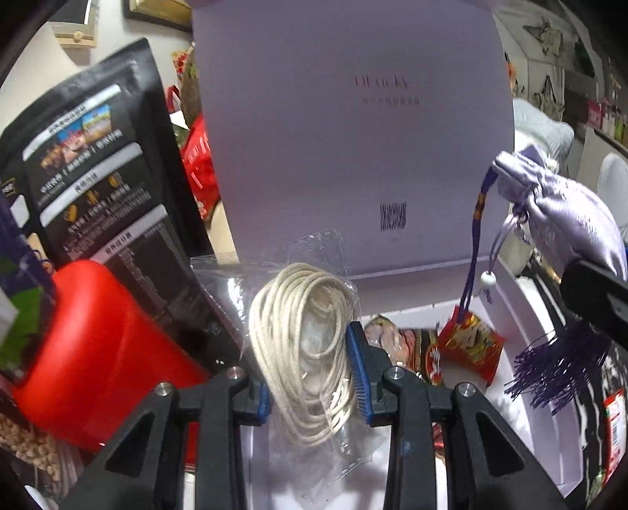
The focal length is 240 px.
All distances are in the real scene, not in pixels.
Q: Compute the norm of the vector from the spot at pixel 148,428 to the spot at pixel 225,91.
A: 17 cm.
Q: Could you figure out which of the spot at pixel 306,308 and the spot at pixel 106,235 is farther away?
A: The spot at pixel 106,235.
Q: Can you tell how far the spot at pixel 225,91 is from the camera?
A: 11 cm.
